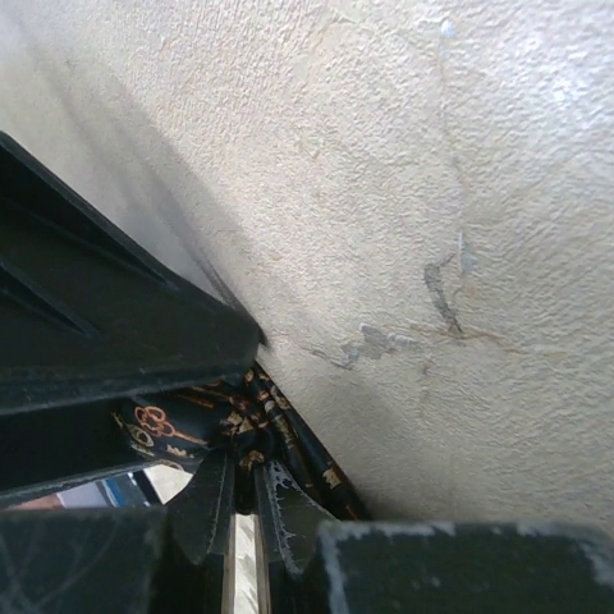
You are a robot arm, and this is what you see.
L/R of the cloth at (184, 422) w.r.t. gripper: Left.
